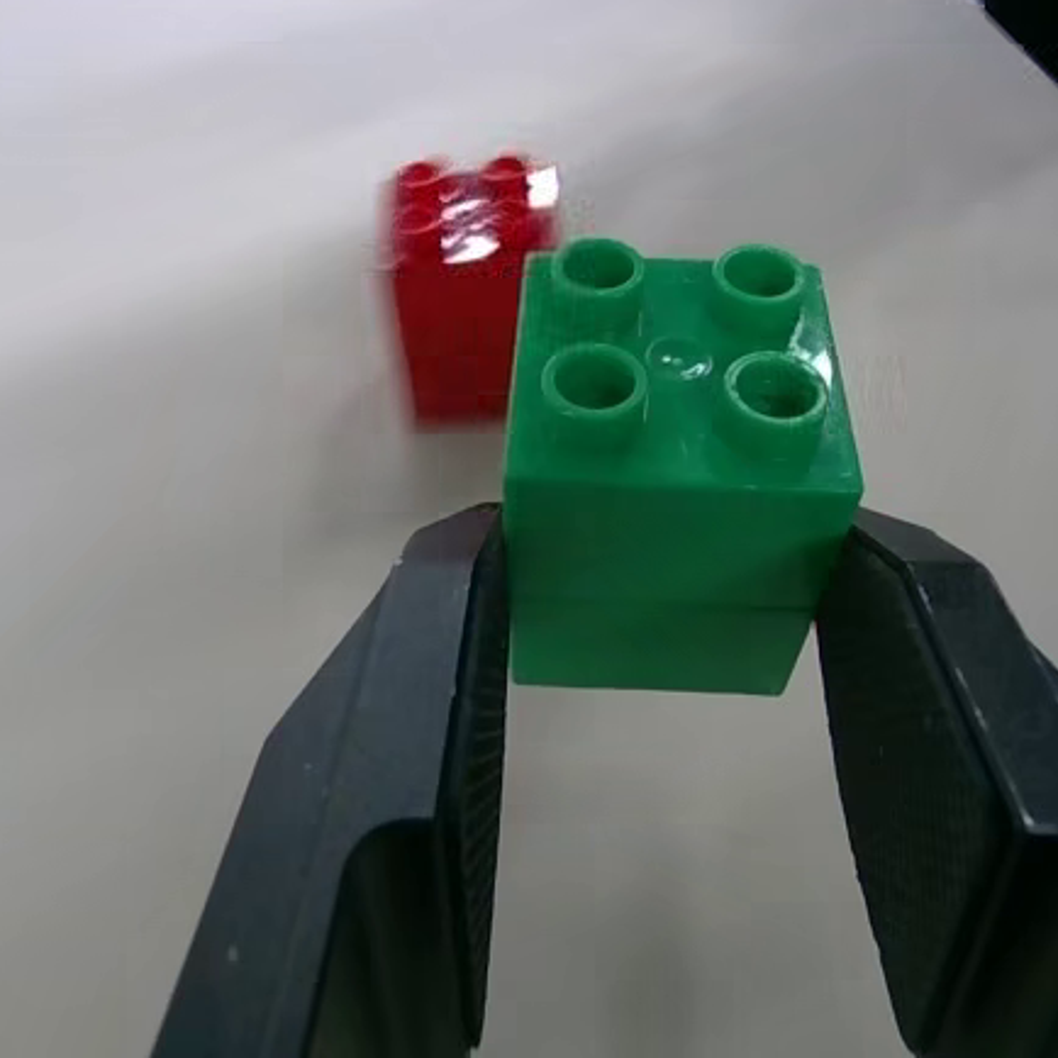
Q1. How long is the green cube at (x=678, y=461) at its longest point (mm)?
A1. 47 mm

Q2. width of the green cube at (x=678, y=461) (mm)?
A2. 32 mm

Q3. How far away does the green cube at (x=678, y=461) sit from the point where this was shot (mm)?
A3. 88 mm

